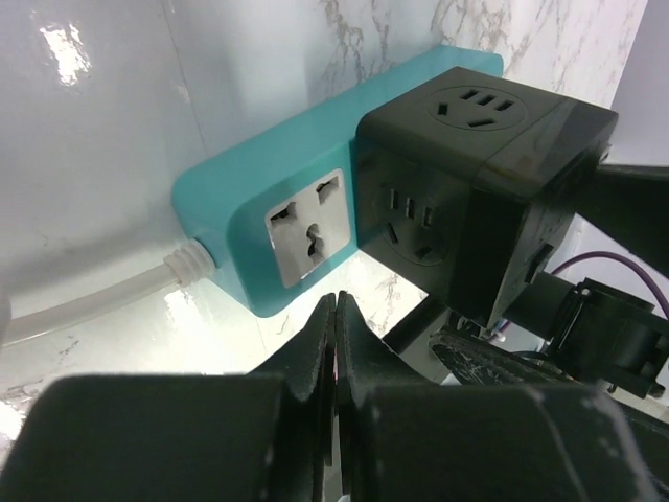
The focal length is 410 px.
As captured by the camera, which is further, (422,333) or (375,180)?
(422,333)

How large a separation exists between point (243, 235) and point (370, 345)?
0.165 ft

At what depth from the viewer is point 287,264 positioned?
0.456 feet

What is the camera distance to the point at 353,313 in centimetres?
12.1

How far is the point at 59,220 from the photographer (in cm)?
11.1

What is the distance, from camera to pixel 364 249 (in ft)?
0.533

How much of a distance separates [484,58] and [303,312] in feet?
0.477

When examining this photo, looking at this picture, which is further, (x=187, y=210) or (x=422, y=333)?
(x=422, y=333)

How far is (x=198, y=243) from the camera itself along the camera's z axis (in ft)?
0.435

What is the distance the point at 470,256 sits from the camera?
0.394ft

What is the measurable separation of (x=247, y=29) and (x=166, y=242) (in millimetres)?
73

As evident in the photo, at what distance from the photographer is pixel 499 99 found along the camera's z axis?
0.130m

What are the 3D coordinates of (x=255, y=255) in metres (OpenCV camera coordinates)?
(-0.026, 0.001, 0.127)

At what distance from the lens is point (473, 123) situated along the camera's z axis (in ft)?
0.394

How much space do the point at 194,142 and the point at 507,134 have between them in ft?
0.311

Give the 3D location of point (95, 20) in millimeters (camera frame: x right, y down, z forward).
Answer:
(-60, -56, 99)

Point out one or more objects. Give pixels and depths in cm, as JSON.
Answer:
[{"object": "strip", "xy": [240, 225], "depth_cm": 11.8}, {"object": "plug", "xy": [470, 178], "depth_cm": 10.7}]
